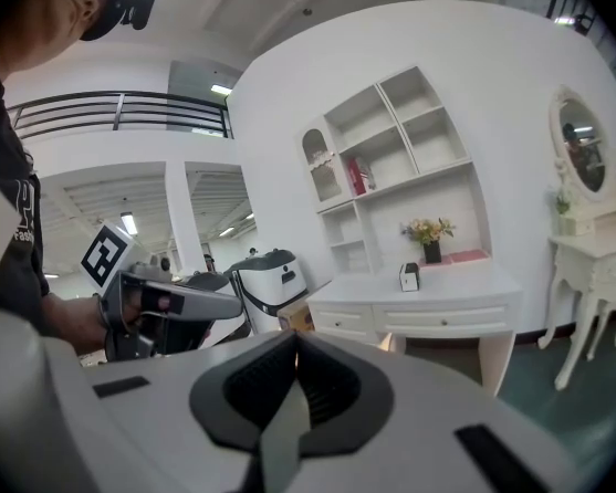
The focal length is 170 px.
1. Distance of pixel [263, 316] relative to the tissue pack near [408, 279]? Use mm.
1052 millimetres
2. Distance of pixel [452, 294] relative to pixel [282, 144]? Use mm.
1802 millimetres
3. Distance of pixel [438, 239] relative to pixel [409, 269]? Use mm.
303 millimetres
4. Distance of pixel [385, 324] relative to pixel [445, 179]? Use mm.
953 millimetres
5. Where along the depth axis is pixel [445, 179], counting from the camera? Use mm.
861 millimetres
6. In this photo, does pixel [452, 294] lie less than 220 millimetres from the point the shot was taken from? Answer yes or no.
no
